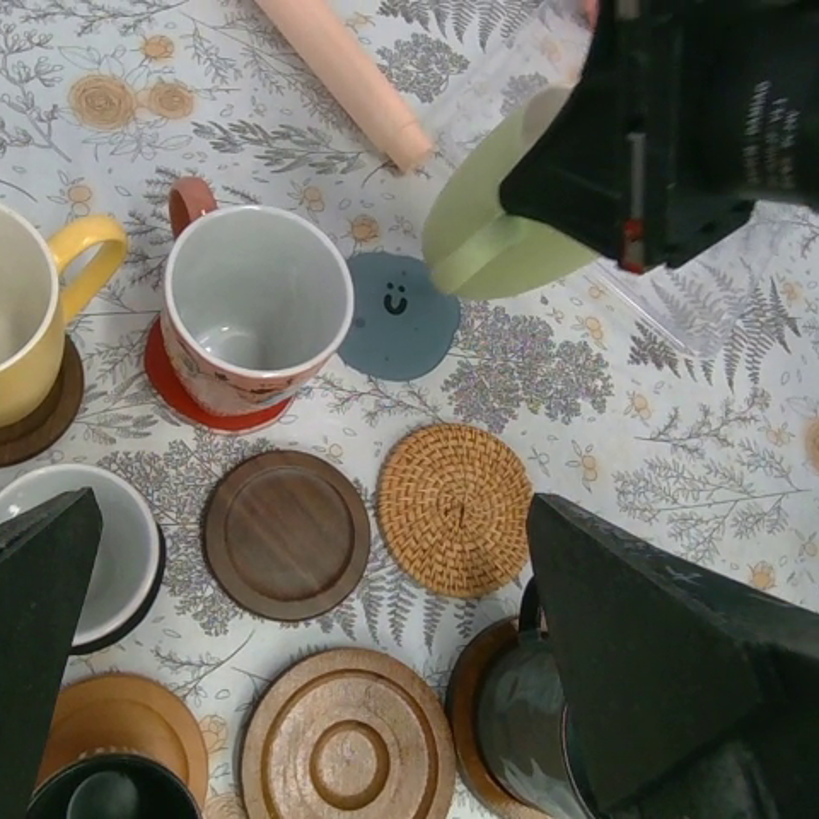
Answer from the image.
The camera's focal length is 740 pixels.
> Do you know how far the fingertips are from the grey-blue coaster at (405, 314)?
31.6 centimeters
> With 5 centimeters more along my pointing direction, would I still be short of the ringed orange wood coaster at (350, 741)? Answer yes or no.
no
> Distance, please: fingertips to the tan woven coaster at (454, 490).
28.2 centimeters
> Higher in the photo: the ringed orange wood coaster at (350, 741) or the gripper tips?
the gripper tips
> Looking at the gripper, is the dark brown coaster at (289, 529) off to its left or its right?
left
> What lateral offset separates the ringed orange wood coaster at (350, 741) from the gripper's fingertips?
right: 1.7 centimeters
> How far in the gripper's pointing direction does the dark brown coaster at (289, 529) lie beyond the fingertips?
12.2 centimeters
